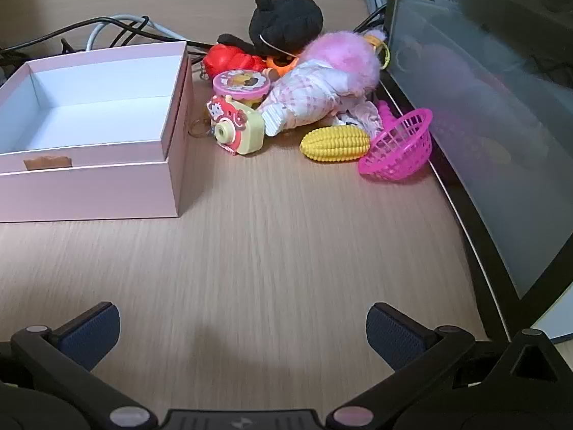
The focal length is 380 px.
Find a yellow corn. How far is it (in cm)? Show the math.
Pixel: (334, 144)
Endpoints: (334, 125), (336, 162)
Span in pixels = sqrt((336 - 334)**2 + (162 - 125)**2) = 37 px
True span ~ 3.2 cm
Distance from the camera = focal length * true span / span in pixels = 380 * 3.2 / 37 = 32.9 cm
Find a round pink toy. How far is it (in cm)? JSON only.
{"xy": [240, 85], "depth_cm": 34.9}
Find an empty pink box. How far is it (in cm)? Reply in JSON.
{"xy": [63, 188], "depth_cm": 25.6}
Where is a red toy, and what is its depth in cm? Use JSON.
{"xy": [230, 58], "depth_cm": 40.0}
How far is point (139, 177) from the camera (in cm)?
25.2
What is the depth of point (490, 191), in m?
0.215
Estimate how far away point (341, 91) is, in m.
0.315
